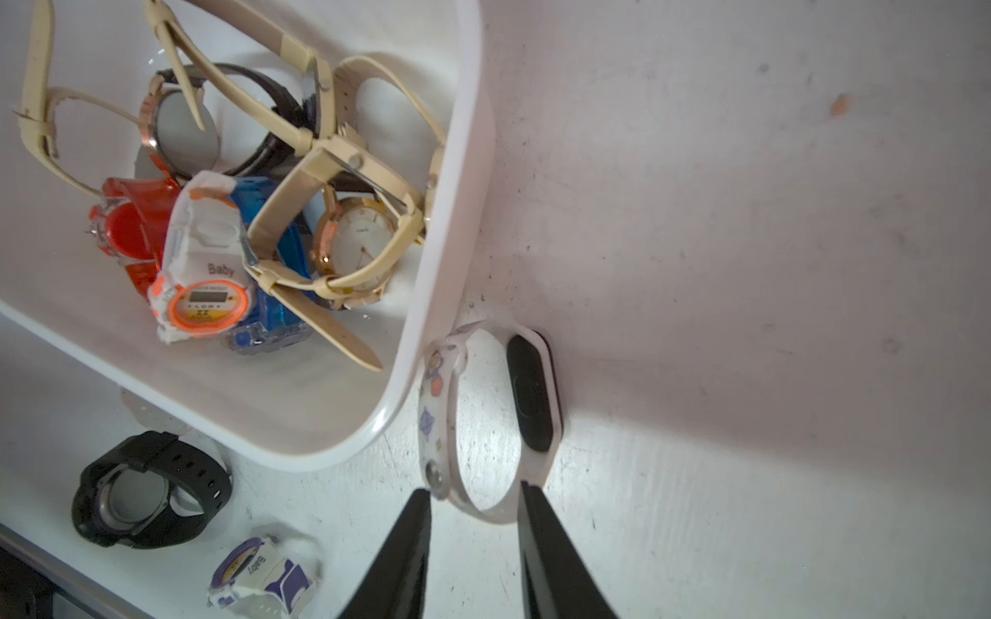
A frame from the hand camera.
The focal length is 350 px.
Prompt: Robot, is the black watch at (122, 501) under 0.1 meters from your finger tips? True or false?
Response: False.

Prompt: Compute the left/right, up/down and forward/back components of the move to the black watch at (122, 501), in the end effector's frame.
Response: Left: 0.212 meters, down: 0.096 meters and forward: 0.069 meters.

